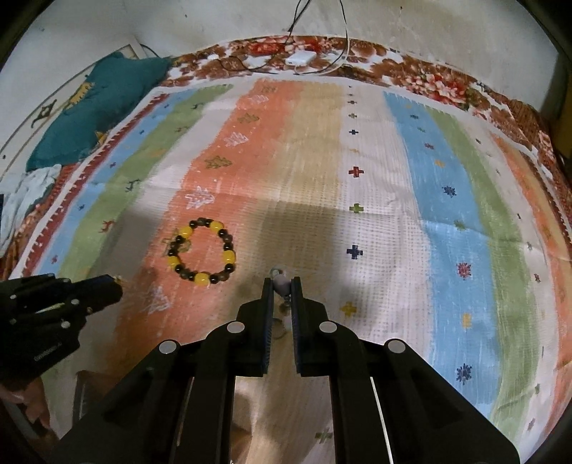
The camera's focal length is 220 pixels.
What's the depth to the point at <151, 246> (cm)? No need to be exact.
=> About 23 centimetres from the camera.
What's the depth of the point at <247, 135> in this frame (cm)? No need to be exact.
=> Looks like 34 centimetres.
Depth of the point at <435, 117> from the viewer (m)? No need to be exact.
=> Looks like 0.37 metres.
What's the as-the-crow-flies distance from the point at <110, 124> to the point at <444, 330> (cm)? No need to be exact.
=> Around 83 centimetres.
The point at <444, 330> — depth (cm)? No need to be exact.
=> Estimated at 16 centimetres.
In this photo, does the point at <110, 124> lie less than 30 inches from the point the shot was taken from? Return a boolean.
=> True
